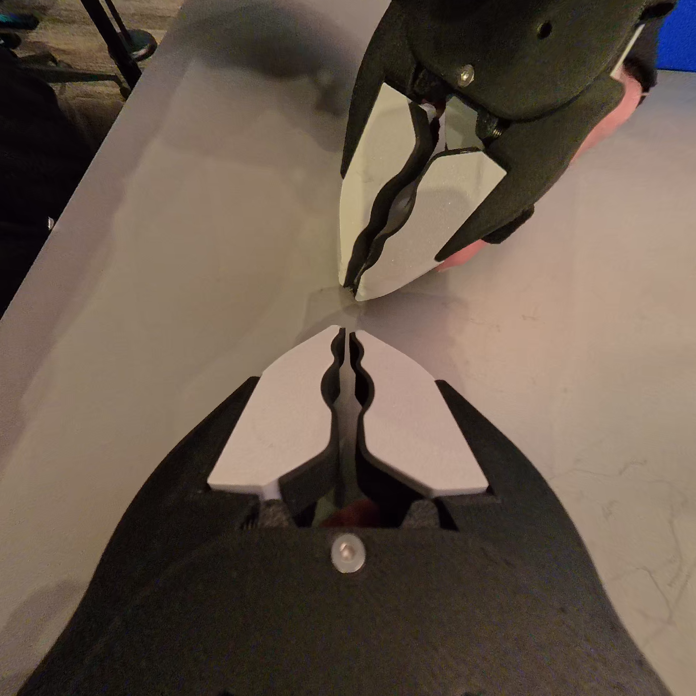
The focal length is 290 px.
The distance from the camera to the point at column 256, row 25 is 11.0 in.
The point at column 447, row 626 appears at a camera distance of 1.7 in.
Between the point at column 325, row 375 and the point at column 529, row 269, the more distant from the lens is the point at column 529, row 269.
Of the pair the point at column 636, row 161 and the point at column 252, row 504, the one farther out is the point at column 636, row 161.
